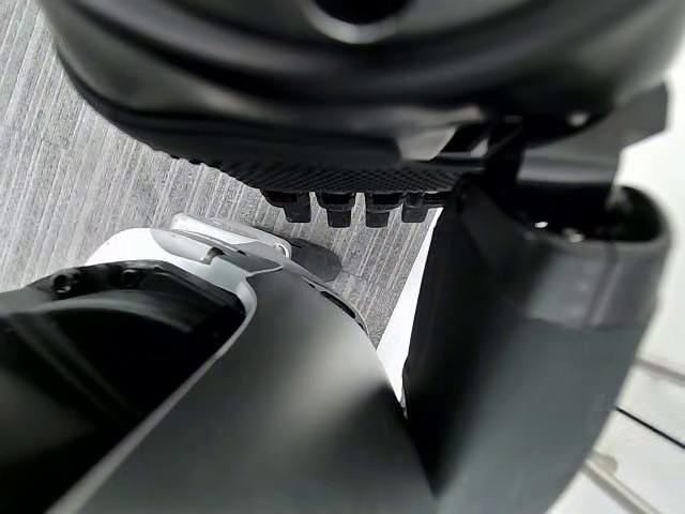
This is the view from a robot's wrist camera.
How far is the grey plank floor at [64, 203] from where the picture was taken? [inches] 20.9 inches.
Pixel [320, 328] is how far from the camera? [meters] 0.082 meters.
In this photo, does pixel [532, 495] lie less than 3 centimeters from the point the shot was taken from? No.
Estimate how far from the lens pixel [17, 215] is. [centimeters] 52.7 centimeters.
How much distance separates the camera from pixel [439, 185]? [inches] 3.1 inches.
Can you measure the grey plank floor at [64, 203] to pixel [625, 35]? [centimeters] 72.7 centimeters.
